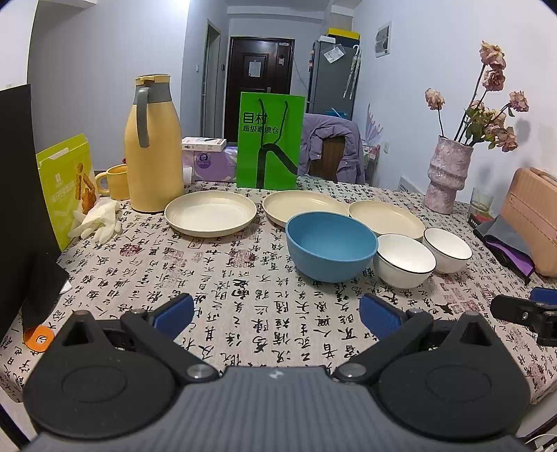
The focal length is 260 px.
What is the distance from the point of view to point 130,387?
4.4 centimetres

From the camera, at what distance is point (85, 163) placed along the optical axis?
463 millimetres

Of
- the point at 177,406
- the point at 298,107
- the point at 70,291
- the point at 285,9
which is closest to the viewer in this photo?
the point at 177,406

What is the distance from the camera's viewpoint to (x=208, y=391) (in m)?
0.05

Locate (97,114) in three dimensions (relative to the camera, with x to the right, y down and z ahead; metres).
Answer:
(-2.215, -1.439, 2.401)

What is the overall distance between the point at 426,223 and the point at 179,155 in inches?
26.21

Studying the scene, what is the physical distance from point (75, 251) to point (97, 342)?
1.537ft

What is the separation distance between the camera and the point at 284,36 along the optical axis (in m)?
3.77

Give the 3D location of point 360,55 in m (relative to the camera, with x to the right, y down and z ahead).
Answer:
(1.006, -2.124, 2.501)

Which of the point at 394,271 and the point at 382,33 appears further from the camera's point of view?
the point at 382,33

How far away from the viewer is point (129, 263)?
0.39 meters

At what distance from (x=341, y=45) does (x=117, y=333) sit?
3416mm

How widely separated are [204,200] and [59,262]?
0.36m

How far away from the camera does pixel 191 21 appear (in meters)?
2.07

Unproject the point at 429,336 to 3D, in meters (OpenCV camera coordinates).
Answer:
(0.055, 0.038, 0.077)

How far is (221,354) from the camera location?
27.2 centimetres

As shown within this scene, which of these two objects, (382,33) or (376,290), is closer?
(376,290)

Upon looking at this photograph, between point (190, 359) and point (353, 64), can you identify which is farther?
point (353, 64)

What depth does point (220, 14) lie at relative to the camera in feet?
9.71

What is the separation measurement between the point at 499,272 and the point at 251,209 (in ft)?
2.02

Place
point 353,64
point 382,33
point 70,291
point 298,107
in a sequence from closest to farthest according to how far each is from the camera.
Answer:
point 70,291 < point 298,107 < point 382,33 < point 353,64

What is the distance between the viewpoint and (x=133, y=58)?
211.2 cm

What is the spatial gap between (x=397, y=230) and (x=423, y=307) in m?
0.26
